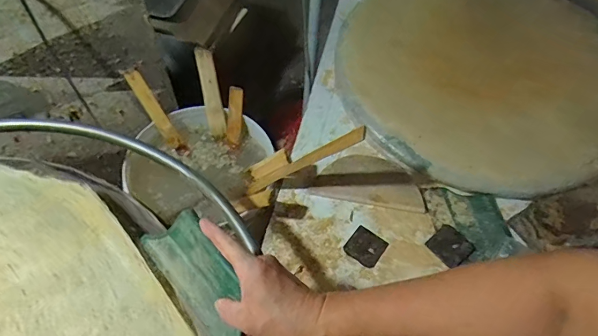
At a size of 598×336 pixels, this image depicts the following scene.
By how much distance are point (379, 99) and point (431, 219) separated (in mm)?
283

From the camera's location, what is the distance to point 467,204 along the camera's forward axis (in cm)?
79.1

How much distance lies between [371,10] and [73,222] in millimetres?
868

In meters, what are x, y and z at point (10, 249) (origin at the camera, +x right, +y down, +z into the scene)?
(-0.352, 0.100, 0.518)

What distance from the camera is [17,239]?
0.526 meters

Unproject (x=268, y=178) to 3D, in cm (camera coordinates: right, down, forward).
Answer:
(-5.7, 1.9, 78.6)

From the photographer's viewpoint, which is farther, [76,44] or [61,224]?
[76,44]

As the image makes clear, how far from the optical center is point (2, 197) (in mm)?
559

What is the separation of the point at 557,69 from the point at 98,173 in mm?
1054

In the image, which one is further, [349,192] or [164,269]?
[349,192]

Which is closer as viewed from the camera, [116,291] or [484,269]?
[484,269]

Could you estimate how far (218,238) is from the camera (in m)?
0.428

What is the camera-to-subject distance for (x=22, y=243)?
1.720 feet

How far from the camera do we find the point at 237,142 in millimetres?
890

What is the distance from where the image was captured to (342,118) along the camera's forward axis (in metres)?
0.923

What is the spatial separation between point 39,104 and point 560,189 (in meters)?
1.044

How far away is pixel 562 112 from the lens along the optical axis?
85.1cm

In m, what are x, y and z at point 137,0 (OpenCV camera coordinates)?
(-0.316, -0.328, 0.830)

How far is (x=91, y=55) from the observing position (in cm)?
86.6

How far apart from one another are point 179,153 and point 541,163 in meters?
0.721

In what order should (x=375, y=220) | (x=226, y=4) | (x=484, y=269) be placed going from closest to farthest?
(x=484, y=269)
(x=375, y=220)
(x=226, y=4)

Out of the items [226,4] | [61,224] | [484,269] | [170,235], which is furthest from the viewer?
[226,4]

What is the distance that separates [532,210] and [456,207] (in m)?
0.138
